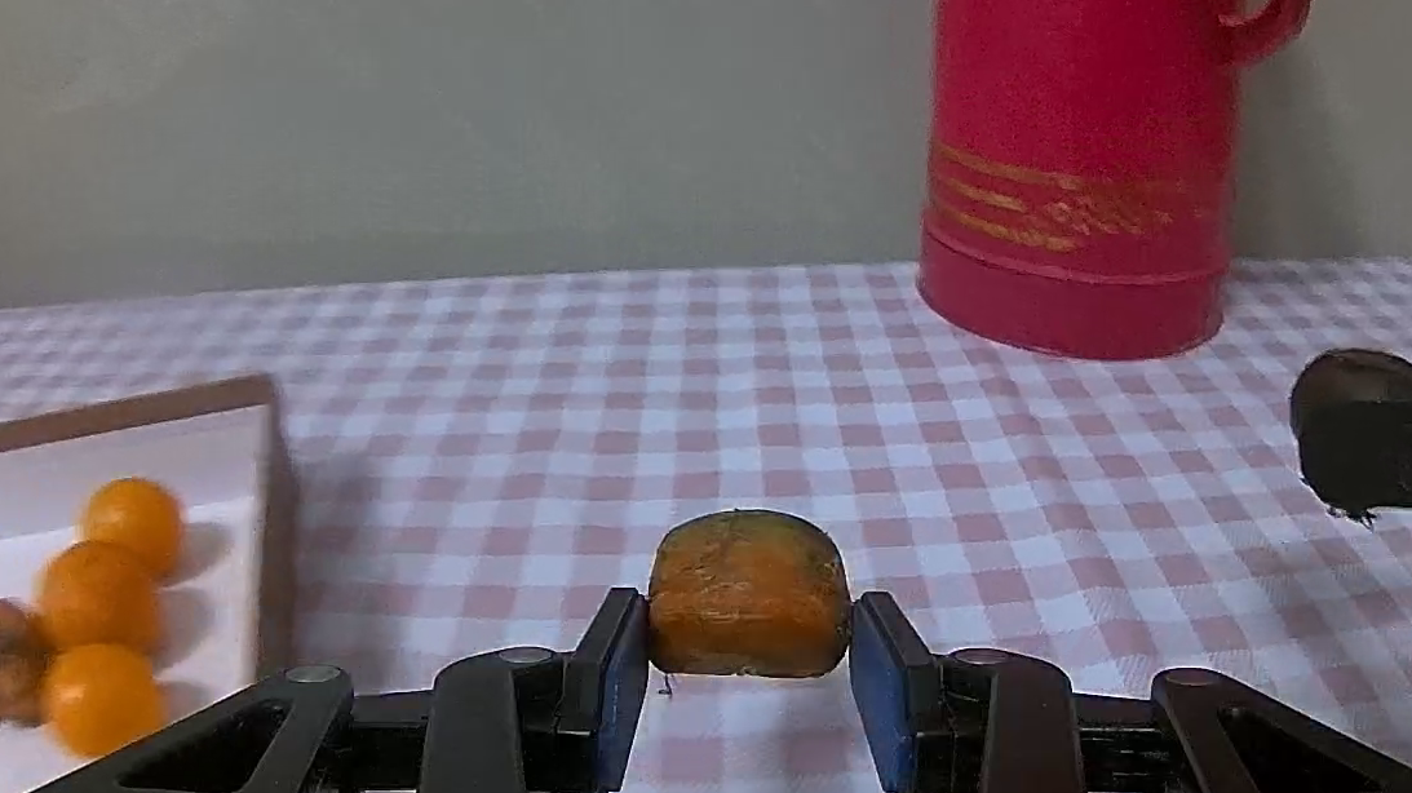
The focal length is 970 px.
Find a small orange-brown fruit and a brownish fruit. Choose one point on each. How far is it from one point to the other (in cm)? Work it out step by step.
Small orange-brown fruit: at (102, 699), depth ~ 18.8 cm
Brownish fruit: at (748, 588), depth ~ 14.1 cm
Gap in the image plane ~ 16.5 cm
Depth gap = 18.8 - 14.1 = 4.7 cm
Distance = sqrt(gap in the image plane**2 + depth gap**2) = sqrt(16.5**2 + 4.7**2) = 17.2 cm
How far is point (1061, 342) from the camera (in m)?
0.40
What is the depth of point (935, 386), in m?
0.38
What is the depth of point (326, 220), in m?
0.52
